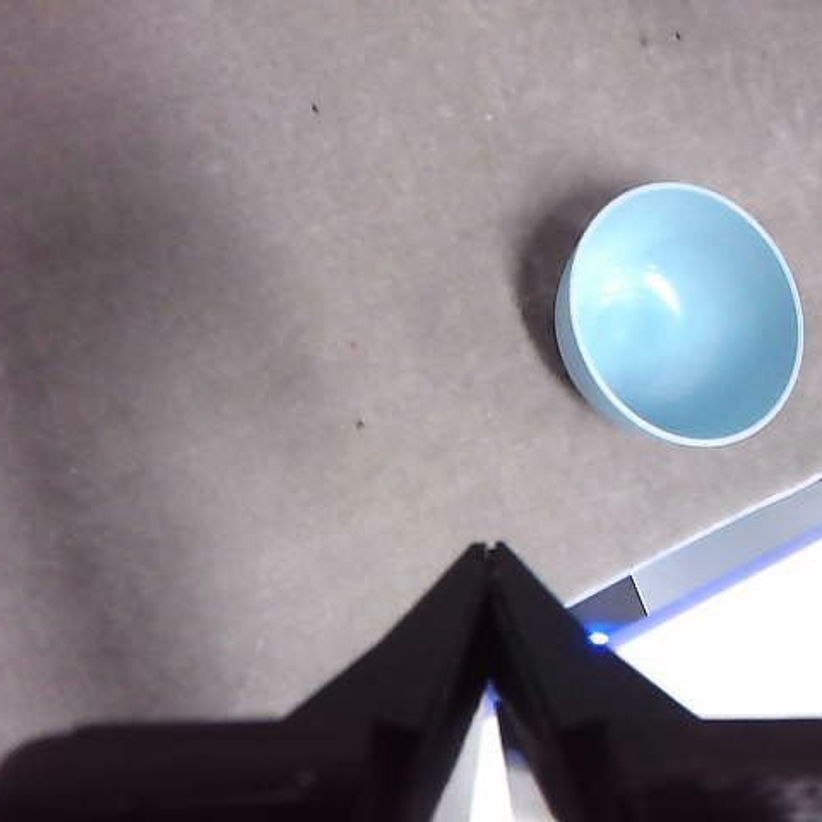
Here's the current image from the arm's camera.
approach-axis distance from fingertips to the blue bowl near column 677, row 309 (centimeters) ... 28.7
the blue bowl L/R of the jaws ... right
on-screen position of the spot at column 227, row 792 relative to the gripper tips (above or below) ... below
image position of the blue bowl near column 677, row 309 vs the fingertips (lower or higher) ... higher
